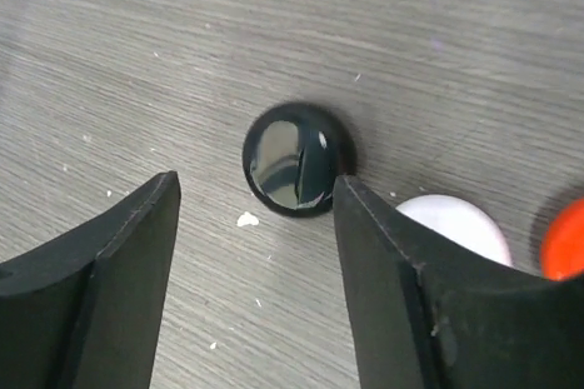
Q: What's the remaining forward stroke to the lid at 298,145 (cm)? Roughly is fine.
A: 4 cm.
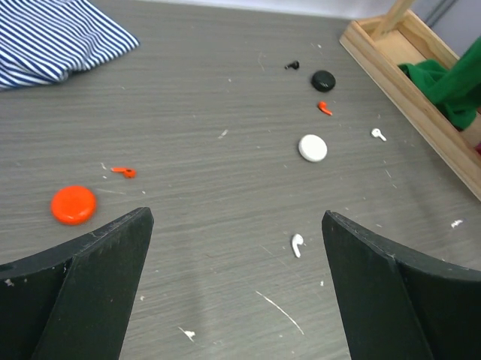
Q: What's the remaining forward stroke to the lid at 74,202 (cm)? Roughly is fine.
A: 12 cm.
